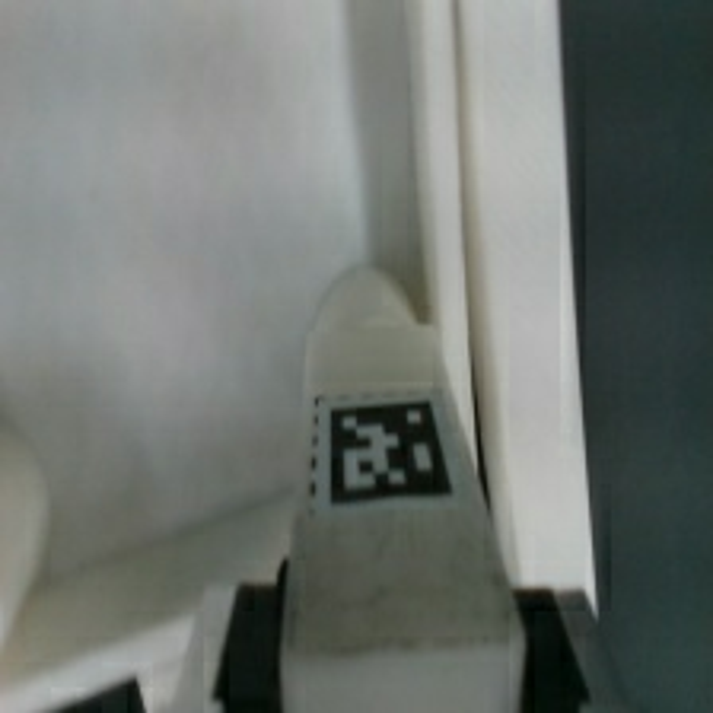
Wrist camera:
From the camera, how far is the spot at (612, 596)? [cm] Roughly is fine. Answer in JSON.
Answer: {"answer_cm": 18}
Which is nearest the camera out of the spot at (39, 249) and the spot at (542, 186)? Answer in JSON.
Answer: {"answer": "spot at (542, 186)"}
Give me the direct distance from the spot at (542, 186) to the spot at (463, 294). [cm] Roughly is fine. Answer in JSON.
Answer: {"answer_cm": 2}
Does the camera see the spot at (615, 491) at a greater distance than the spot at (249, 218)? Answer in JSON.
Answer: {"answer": true}
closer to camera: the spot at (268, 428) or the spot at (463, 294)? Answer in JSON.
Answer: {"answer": "spot at (463, 294)"}
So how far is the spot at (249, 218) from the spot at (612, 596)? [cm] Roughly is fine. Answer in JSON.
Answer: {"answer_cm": 15}
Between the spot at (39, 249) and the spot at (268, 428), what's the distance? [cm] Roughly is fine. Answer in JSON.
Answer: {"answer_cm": 7}
